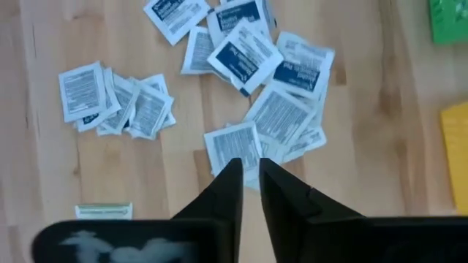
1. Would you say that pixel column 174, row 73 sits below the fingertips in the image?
No.
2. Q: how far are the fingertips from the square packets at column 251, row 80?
118 millimetres.
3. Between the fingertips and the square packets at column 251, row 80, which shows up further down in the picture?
The fingertips.
